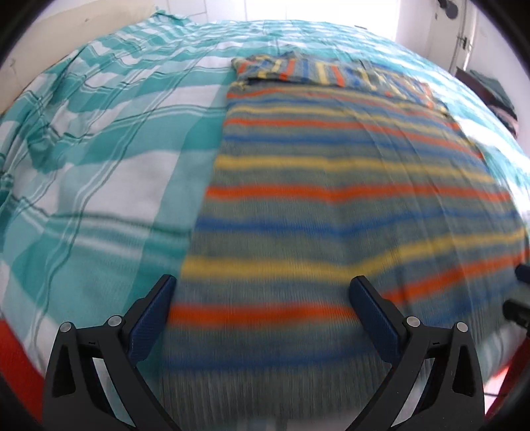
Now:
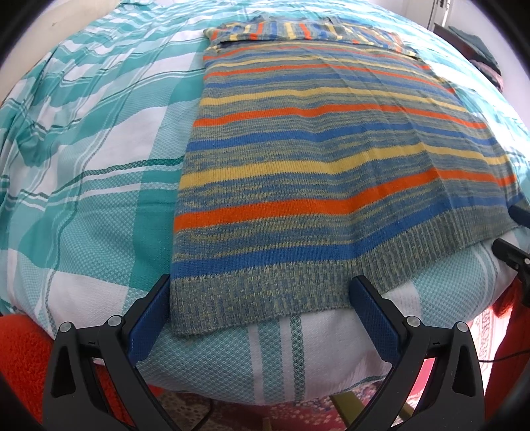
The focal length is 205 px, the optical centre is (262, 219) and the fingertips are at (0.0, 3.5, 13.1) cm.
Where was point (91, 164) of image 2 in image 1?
[91, 203]
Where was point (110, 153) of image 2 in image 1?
[113, 196]
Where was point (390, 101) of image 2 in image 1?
[423, 178]
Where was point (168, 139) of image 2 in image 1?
[176, 200]
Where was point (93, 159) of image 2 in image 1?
[95, 198]
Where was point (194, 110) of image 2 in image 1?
[208, 169]
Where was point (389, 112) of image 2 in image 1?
[421, 193]
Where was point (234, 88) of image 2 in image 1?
[256, 146]
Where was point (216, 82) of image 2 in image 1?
[237, 133]
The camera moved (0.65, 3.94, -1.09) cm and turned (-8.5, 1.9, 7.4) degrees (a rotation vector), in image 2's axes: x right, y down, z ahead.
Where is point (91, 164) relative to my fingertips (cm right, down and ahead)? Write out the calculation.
Same point in image 1: (91, 203)
Lens distortion: too large to triangulate
Depth ~ 14.4 cm
Right of the camera ~ -16.9 cm
Down from the camera ~ -5.4 cm
Offset = (right, down, depth) - fingertips = (-16.9, -5.4, 14.4) - (0.0, 3.5, 13.1) = (-16.9, -8.9, 1.3) cm
Would the fingertips close on that exact spot? no
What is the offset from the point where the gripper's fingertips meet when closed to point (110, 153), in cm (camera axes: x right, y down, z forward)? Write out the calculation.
Same point in image 1: (113, 196)
Lens distortion: too large to triangulate
Depth ~ 14.6 cm
Right of the camera ~ -14.2 cm
Down from the camera ~ -6.2 cm
Offset = (right, down, depth) - fingertips = (-14.2, -6.2, 14.6) - (0.0, 3.5, 13.1) = (-14.2, -9.7, 1.5) cm
Would the fingertips close on that exact spot? no
